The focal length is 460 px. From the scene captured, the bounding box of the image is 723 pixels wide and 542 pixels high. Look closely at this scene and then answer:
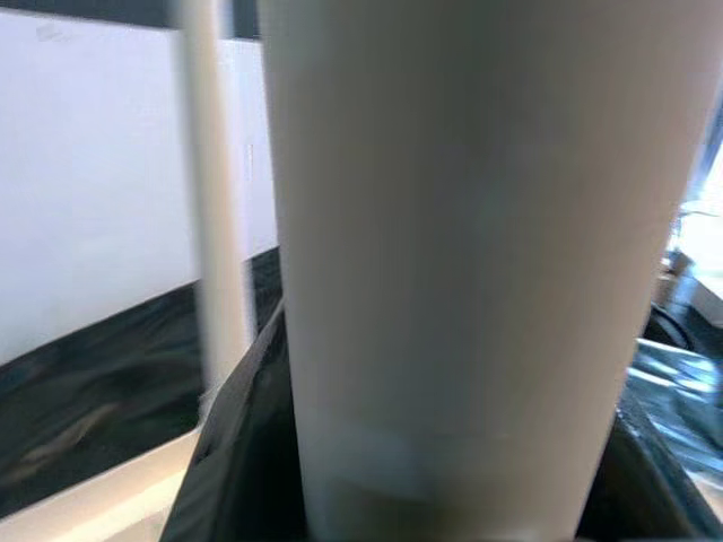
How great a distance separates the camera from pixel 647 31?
40mm

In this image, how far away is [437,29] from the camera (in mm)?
41

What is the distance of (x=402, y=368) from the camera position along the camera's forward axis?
0.06 meters

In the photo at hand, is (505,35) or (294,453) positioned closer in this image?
(505,35)

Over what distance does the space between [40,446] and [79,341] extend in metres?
0.14

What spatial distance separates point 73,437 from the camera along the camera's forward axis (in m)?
0.38

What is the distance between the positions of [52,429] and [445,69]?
460mm

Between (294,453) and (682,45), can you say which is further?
(294,453)

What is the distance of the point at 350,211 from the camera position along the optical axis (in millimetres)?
52

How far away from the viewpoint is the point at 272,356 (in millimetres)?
67

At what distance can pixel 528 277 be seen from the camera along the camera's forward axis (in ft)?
0.17

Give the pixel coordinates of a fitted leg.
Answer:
(220, 213)

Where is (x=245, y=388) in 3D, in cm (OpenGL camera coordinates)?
(-1.6, -1.7, -6.3)

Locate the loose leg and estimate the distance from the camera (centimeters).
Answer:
(475, 259), 5.0 centimeters

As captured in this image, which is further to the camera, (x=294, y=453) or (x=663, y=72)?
(x=294, y=453)

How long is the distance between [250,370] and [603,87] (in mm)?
55

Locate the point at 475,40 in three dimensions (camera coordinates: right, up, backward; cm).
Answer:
(1.0, 2.0, -4.1)

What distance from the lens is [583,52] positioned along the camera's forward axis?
41 millimetres
